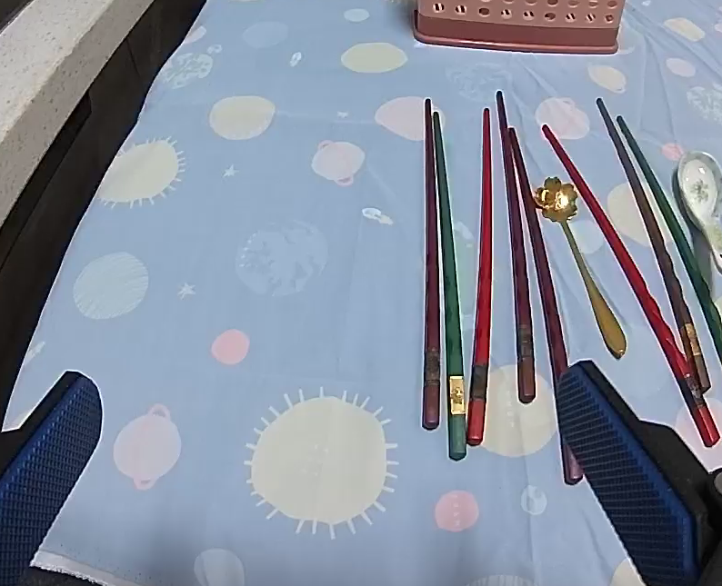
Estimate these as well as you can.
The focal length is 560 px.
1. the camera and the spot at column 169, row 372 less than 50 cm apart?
Yes
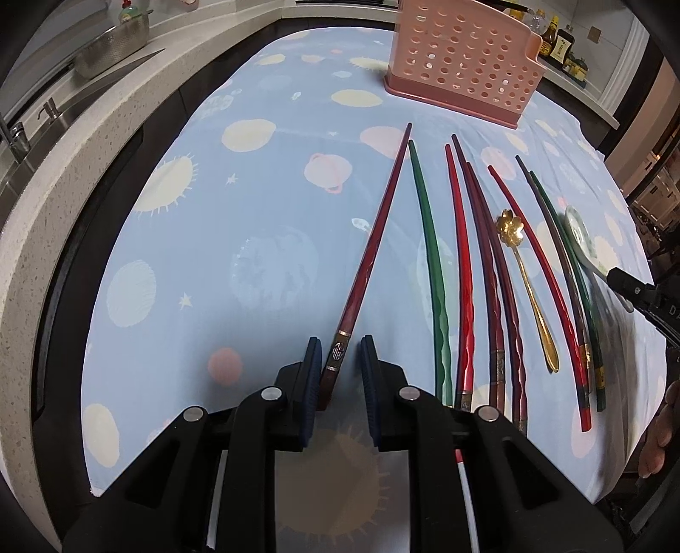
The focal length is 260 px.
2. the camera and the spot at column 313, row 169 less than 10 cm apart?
No
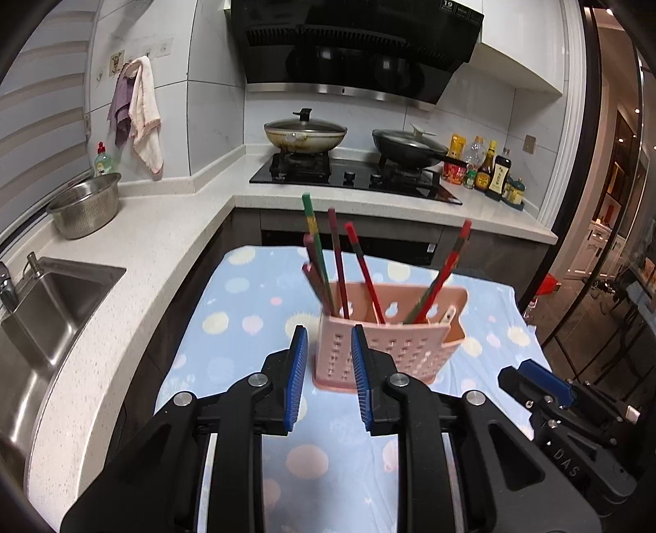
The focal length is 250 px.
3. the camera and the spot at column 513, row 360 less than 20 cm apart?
No
